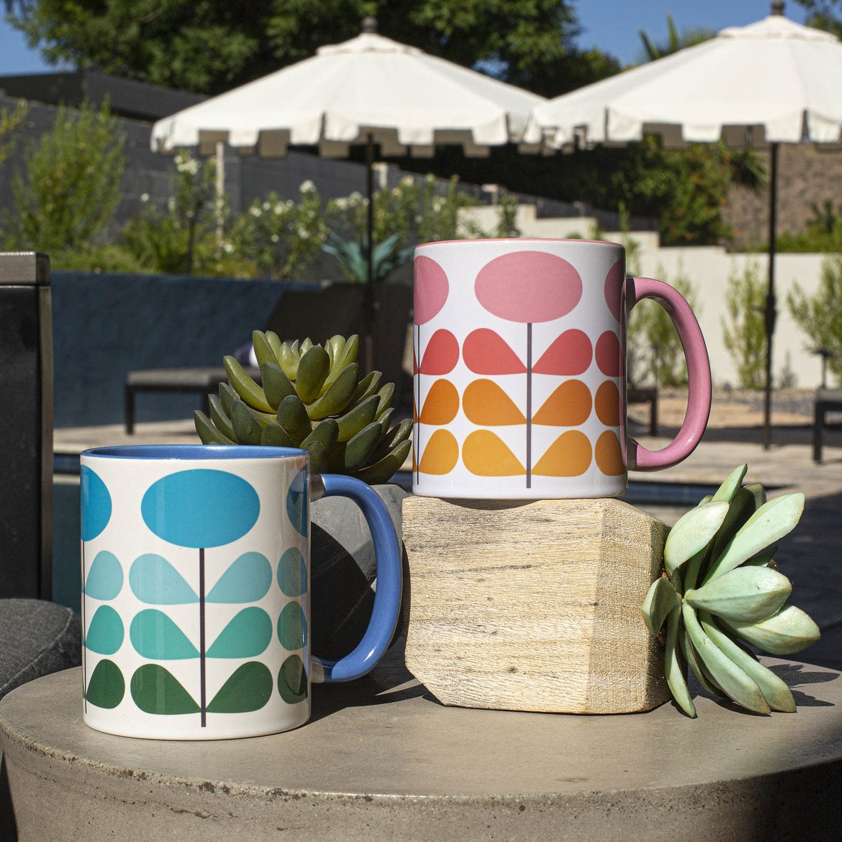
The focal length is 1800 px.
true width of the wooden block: 3.9 in
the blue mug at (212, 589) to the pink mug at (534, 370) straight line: 6.0 in
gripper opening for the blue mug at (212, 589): 4.4 in
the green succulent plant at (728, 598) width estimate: 2.5 in
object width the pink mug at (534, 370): 4.7 in
